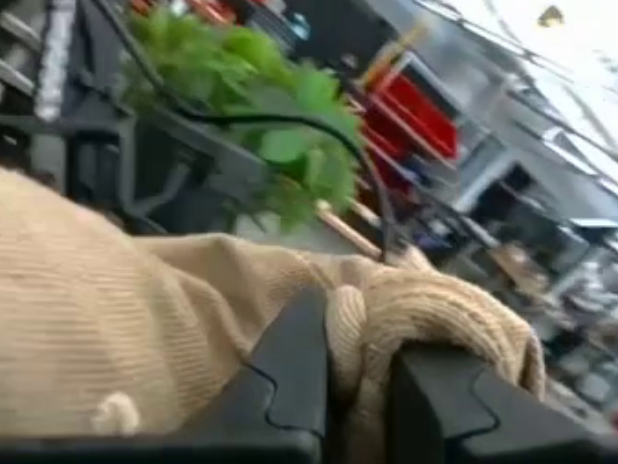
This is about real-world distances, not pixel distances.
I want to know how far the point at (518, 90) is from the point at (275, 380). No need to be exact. around 5.7m
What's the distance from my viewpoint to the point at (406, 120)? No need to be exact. around 5.2m
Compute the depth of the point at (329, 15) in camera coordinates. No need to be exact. around 4.6m
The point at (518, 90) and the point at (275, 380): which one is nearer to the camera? the point at (275, 380)
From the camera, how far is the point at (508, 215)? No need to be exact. around 5.5m
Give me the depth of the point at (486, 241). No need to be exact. around 5.4m
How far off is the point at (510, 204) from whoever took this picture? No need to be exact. around 5.5m
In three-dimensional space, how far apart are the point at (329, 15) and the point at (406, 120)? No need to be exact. around 1.2m
